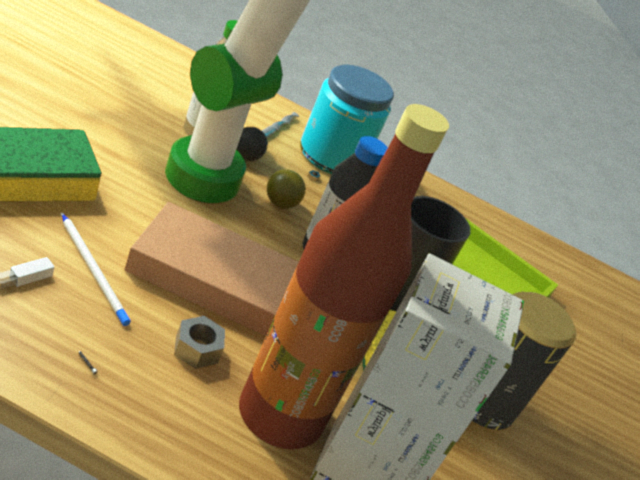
spatial distance the plug at (27, 273) to the nut at (197, 350)	159 mm.
the nut at (197, 350) distance to camera	724 mm.
camera-nearest of the pen at (96, 271) and the jar at (345, 115)	The pen.
the plug at (27, 273) depth	736 mm.
depth at the spot at (462, 242)	821 mm.
the spot at (328, 191) camera range	865 mm.
distant one of the spot at (320, 122), the spot at (491, 398)	The spot at (320, 122).
the jar at (345, 115)–the pen at (96, 271) distance	354 mm.
